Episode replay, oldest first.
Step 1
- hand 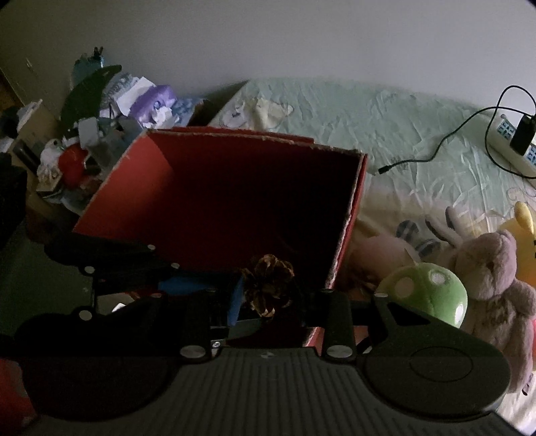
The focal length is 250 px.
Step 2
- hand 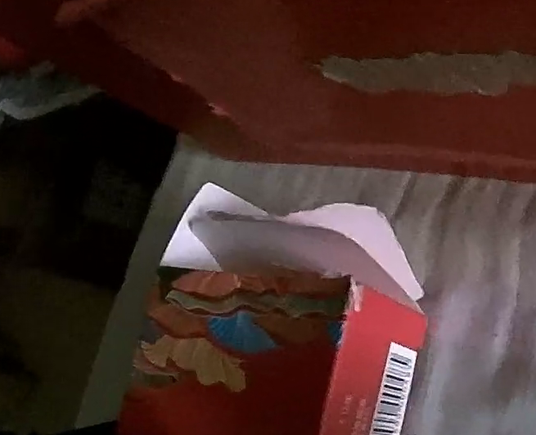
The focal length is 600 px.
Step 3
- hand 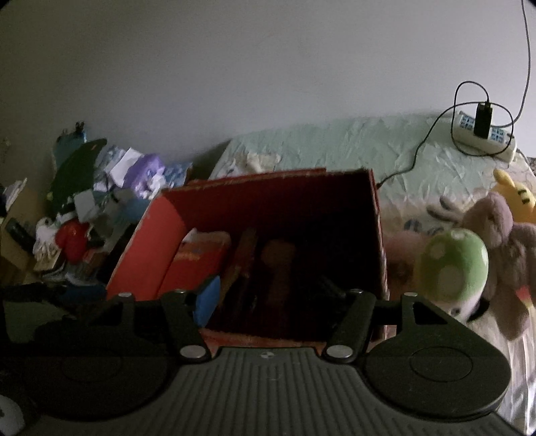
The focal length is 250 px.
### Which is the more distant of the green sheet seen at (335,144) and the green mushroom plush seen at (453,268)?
green sheet

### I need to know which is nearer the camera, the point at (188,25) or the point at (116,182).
point at (188,25)

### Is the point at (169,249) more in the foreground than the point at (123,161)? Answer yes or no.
Yes

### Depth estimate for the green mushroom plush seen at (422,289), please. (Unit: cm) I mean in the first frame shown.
13.5

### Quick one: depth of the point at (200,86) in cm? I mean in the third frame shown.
58.8

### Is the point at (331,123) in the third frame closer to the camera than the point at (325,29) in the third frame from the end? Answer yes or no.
No

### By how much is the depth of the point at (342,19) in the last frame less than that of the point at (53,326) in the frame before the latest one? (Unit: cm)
145.1

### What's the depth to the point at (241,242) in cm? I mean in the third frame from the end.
32.3

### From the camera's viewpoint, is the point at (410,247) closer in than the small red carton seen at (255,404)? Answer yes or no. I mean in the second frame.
No

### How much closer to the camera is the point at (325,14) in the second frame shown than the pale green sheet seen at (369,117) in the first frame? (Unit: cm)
30.9

